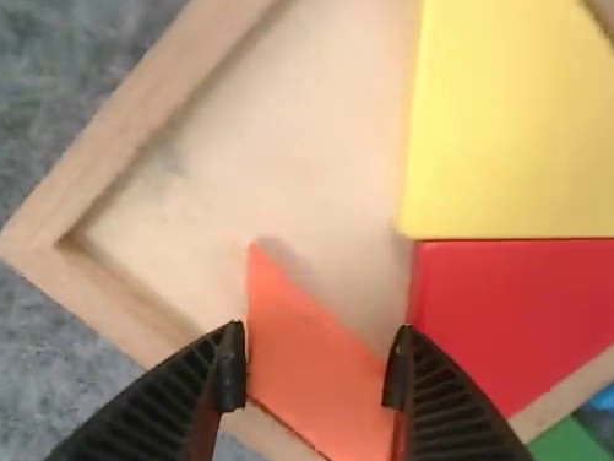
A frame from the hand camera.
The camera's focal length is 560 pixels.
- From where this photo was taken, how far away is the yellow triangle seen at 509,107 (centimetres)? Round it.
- 11 centimetres
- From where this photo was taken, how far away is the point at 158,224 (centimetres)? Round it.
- 12 centimetres
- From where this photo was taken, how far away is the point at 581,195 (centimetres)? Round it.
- 12 centimetres
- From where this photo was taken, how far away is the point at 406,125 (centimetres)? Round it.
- 11 centimetres
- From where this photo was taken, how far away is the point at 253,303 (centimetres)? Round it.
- 12 centimetres
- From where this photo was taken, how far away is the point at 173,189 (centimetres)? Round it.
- 12 centimetres
